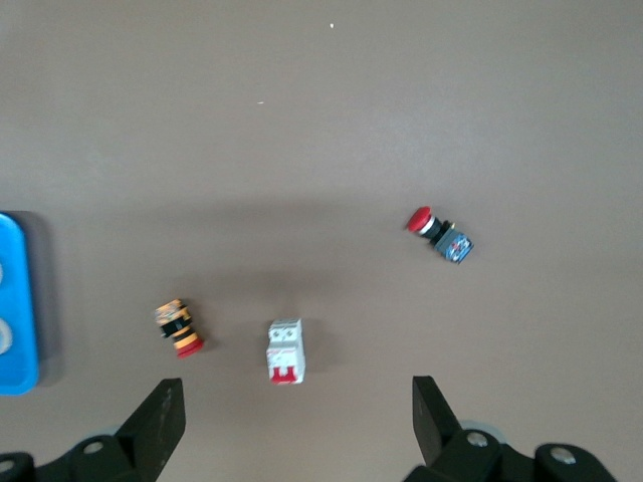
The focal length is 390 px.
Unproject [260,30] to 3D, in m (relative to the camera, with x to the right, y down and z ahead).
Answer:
(-0.078, -0.263, 0.478)

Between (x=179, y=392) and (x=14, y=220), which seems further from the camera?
(x=14, y=220)

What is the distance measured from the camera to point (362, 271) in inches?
20.57

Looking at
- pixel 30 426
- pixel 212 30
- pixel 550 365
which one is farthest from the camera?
pixel 30 426

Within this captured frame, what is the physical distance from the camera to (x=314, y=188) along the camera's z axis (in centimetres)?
50.7

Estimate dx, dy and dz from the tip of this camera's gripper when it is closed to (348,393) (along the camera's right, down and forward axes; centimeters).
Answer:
(4.5, 15.6, 39.1)

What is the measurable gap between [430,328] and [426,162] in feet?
0.734

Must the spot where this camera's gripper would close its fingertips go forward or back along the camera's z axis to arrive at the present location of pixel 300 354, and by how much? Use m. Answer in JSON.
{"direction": "forward", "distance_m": 0.355}

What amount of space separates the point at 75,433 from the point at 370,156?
1.994ft

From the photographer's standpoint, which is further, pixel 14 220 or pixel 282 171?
pixel 14 220

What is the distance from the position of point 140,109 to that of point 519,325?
57.9cm

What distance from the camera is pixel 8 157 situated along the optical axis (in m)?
0.524

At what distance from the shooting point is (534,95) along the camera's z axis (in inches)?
18.52

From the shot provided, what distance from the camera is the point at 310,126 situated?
0.494m

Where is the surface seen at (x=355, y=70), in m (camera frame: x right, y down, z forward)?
(0.039, -0.213, 0.479)

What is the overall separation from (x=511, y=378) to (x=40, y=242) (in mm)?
686

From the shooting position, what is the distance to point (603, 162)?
478 mm

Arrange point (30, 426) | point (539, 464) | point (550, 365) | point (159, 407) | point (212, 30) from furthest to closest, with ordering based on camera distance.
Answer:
point (30, 426), point (550, 365), point (212, 30), point (159, 407), point (539, 464)

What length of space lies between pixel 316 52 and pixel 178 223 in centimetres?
28.6

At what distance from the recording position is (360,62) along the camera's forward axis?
477mm

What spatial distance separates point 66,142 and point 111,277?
0.630 feet

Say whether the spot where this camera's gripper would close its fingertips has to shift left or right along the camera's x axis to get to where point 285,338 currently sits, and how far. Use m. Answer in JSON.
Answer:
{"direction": "left", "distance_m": 0.038}

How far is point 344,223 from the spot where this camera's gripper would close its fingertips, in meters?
0.361

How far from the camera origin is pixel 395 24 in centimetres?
46.7

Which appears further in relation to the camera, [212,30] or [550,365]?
[550,365]

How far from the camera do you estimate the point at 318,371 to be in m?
0.551

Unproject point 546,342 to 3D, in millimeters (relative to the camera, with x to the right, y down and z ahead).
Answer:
(301, 136, 522)
